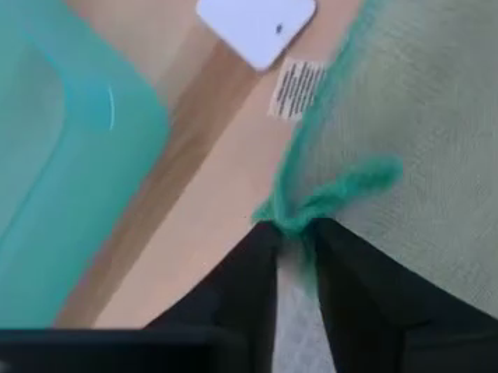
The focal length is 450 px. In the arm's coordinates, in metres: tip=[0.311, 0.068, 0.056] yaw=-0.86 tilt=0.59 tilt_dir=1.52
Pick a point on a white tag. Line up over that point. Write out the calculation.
White tag: at (256, 10)
Spot straight below the gripper: (355, 219)
Error right in the image ~ -0.040 m
Error up in the image ~ 0.086 m
Image right, in the arm's axes = (cos(yaw), sin(yaw)) = (cos(-0.86), sin(-0.86)) = (0.652, -0.758)
Image up, in the arm's axes = (-sin(yaw), cos(yaw)) = (0.758, 0.652)
Move = error right * image right + error up * image up = -0.040 * (0.652, -0.758) + 0.086 * (0.758, 0.652) = (0.039, 0.086) m
New position = tip + move = (0.311, 0.068) + (0.039, 0.086) = (0.350, 0.154) m
Distance to move = sqrt(0.039**2 + 0.086**2) = 0.094 m
Lined up before moving (within 0.02 m)? 0.094 >= 0.02, so no
